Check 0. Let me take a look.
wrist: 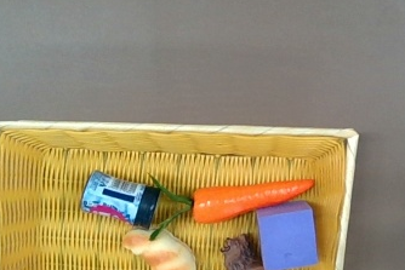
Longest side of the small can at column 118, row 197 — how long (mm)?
79 millimetres.
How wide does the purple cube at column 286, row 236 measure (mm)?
60 millimetres.
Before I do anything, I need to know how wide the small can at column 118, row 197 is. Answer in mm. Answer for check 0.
41 millimetres.
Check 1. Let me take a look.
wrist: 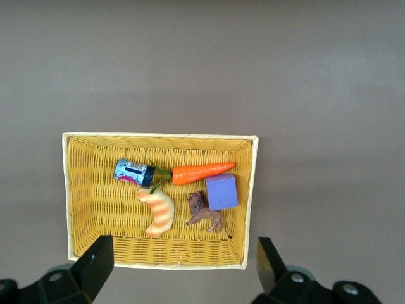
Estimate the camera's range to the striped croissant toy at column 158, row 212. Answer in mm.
532 millimetres.
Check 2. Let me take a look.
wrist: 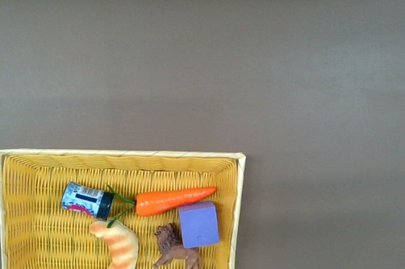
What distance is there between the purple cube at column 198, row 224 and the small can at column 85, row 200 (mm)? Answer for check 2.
188 millimetres.
